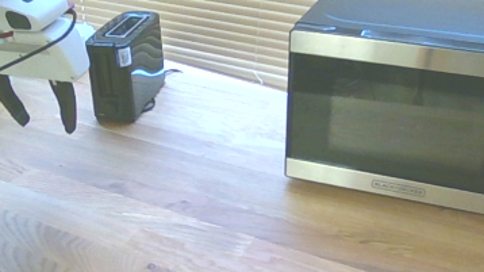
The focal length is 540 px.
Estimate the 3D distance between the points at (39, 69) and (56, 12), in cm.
8.5
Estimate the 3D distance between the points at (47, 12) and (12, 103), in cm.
19.3
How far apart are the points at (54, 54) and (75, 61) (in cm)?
2.5
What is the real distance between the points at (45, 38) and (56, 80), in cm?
7.4
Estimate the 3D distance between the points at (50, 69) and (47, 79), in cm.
2.8
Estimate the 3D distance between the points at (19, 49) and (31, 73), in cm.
3.4
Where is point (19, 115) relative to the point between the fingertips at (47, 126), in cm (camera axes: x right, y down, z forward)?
-4.1, -1.6, -0.2
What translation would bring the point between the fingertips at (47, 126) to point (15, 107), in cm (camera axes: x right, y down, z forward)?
-4.2, -2.7, -1.2
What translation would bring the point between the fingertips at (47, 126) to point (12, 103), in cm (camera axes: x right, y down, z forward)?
-4.4, -3.2, -1.7
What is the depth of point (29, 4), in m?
0.64
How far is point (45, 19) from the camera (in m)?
0.64
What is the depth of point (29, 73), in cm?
70.4
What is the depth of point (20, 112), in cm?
78.6
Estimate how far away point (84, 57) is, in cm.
69.0
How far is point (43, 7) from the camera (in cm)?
64.2
